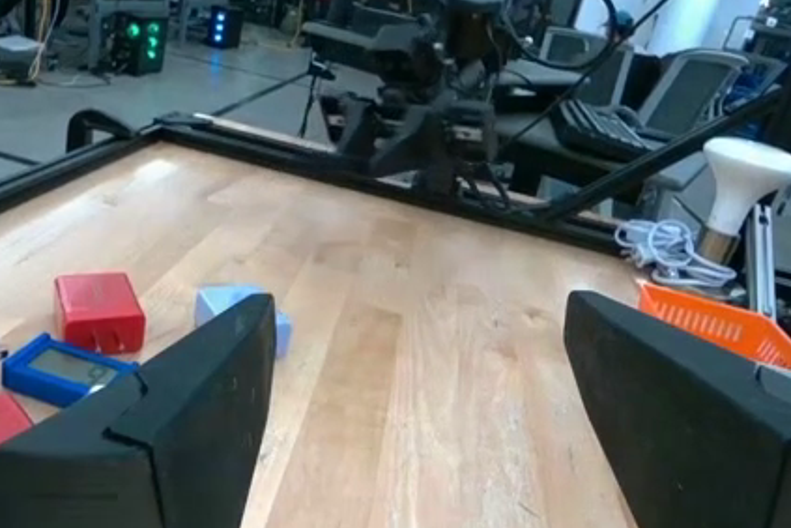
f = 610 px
In order to align with the red block @ [98, 309], should the arm translate left or right? Answer in a sentence.

The answer is left.

